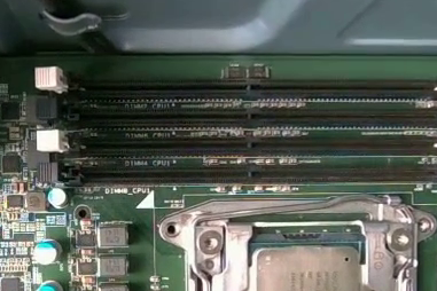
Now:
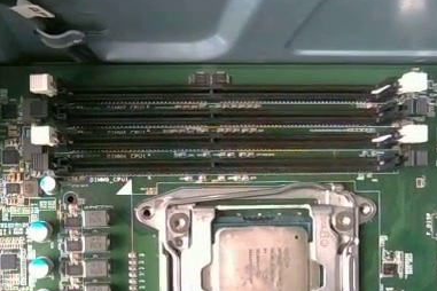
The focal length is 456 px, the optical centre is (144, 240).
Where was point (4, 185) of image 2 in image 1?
[4, 197]
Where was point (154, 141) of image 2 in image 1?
[180, 146]
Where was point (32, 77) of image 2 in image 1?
[38, 70]
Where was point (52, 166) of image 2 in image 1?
[62, 177]
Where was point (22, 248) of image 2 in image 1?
[26, 270]
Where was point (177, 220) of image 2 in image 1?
[208, 239]
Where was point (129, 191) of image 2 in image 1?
[150, 205]
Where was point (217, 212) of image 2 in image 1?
[254, 230]
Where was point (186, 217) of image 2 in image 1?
[218, 235]
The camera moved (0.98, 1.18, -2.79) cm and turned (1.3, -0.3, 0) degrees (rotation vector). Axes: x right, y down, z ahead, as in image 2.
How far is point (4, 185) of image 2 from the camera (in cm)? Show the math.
In image 1: (4, 197)
Lens distortion: small
Without the rotation = (4, 197) rotated by (-1.3, 0.3, 0) degrees = (7, 207)
Parallax in y = 207 - 185 = 22 px
Pixels from centre = 207 - 240 = -33 px
Depth = (focal length × move down - pixels from centre × move ahead) / parallax = (456 × 1.18 - (-33) × (-2.79)) / 22 = (538.08 - 92.07) / 22 = 446.01 / 22 = 20.3 cm
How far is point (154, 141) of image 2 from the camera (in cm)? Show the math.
In image 1: (180, 146)
Lens distortion: small
Without the rotation = (180, 146) rotated by (-1.3, 0.3, 0) degrees = (182, 157)
Parallax in x = 182 - 154 = 28 px
Pixels from centre = 182 - 144 = 38 px
Depth = (focal length × move right - pixels from centre × move ahead) / parallax = (456 × 0.98 - 38 × (-2.79)) / 28 = (446.88 - (-106.02)) / 28 = 552.9 / 28 = 19.7 cm
